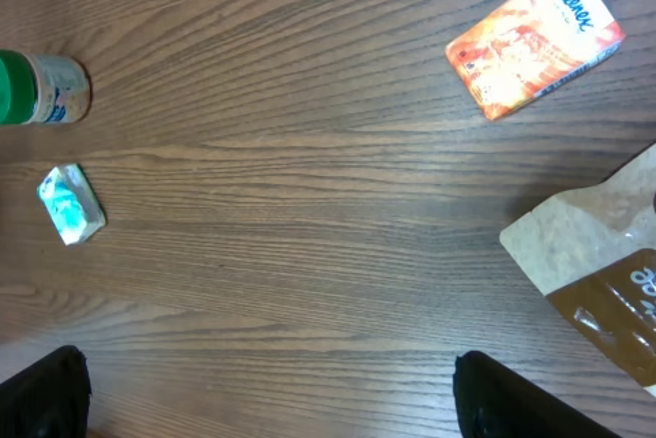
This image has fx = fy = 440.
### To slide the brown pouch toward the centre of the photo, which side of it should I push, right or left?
right

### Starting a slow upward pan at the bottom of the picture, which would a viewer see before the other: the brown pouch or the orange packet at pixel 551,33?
the brown pouch

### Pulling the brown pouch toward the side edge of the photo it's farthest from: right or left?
left

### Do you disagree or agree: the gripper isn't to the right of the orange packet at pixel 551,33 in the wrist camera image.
agree

